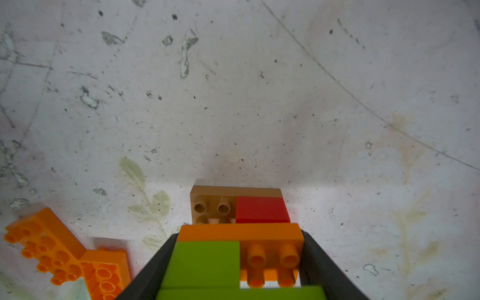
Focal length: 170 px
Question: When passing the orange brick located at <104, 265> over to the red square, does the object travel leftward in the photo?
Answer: No

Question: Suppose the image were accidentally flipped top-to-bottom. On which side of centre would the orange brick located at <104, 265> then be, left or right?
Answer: Left

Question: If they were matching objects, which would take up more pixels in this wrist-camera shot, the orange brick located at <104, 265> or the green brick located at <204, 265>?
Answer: The green brick

